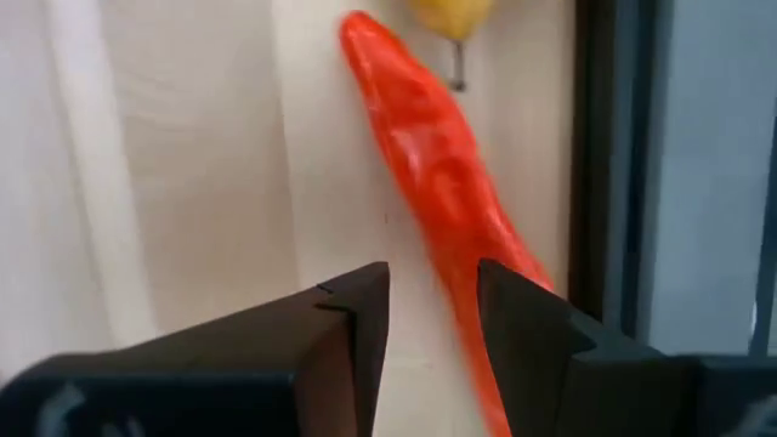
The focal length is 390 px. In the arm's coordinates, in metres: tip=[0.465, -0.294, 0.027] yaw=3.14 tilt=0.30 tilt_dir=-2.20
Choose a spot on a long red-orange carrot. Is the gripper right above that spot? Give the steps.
Long red-orange carrot: at (424, 170)
Going straight down, the gripper lands at: (411, 272)
Error right in the picture ~ -0.003 m
Error up in the picture ~ 0.032 m
Picture right, in the arm's axes = (cos(yaw), sin(yaw)) = (cos(3.14), sin(3.14)) = (-1.000, 0.002)
Picture up, in the arm's axes = (-sin(yaw), cos(yaw)) = (-0.002, -1.000)
Move = error right * picture right + error up * picture up = -0.003 * (-1.000, 0.002) + 0.032 * (-0.002, -1.000) = (0.003, -0.032) m
Target = tip + move = (0.465, -0.294) + (0.003, -0.032) = (0.468, -0.326) m
Distance to move = sqrt(0.003**2 + (-0.032)**2) = 0.032 m
Lined up (within 0.02 m)? 0.032 >= 0.02, so no
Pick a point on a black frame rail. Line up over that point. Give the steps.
Black frame rail: at (613, 158)
Going straight down, the gripper lands at: (411, 272)
Error right in the picture ~ 0.058 m
Error up in the picture ~ 0.036 m
Picture right, in the arm's axes = (cos(yaw), sin(yaw)) = (cos(3.14), sin(3.14)) = (-1.000, 0.002)
Picture up, in the arm's axes = (-sin(yaw), cos(yaw)) = (-0.002, -1.000)
Move = error right * picture right + error up * picture up = 0.058 * (-1.000, 0.002) + 0.036 * (-0.002, -1.000) = (-0.058, -0.036) m
Target = tip + move = (0.465, -0.294) + (-0.058, -0.036) = (0.407, -0.330) m
Distance to move = sqrt((-0.058)**2 + (-0.036)**2) = 0.068 m
Already lined up (within 0.02 m)? 0.068 >= 0.02, so no
